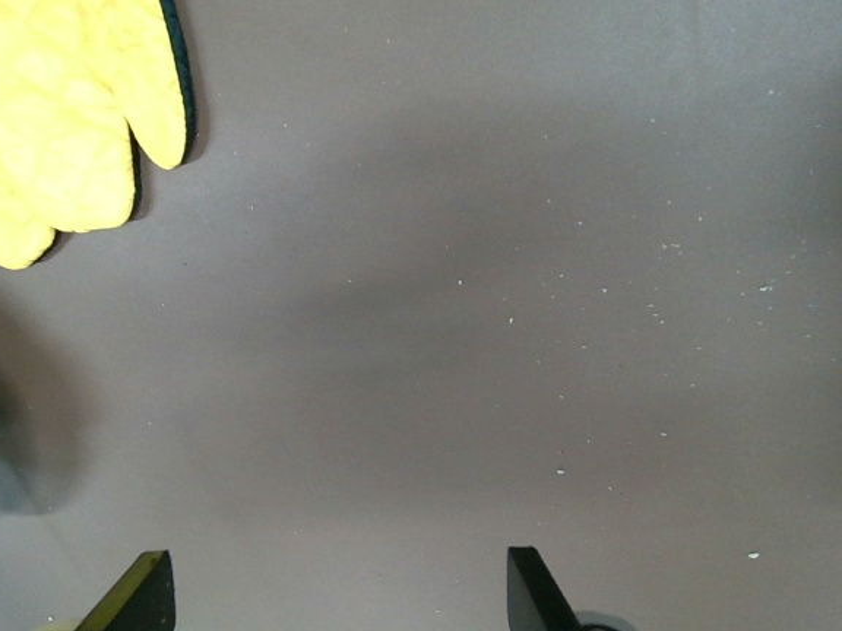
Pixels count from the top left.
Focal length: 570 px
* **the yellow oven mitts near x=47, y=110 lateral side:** Left.
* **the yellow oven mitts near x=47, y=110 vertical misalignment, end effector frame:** Up 20 cm.
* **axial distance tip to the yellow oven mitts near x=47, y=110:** 25 cm.
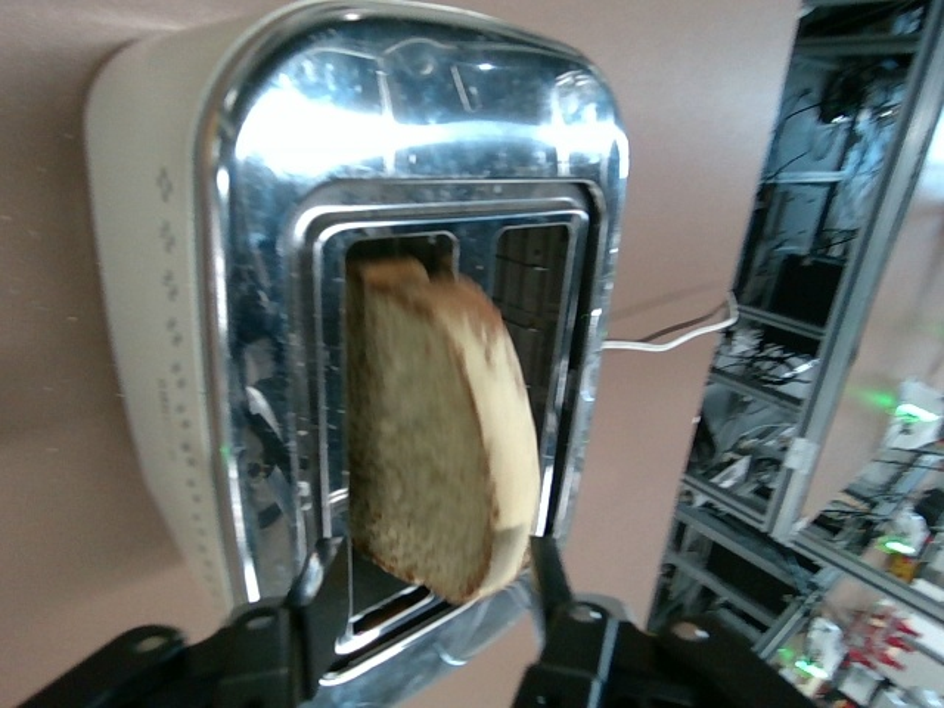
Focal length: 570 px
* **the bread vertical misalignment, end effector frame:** Up 4 cm.
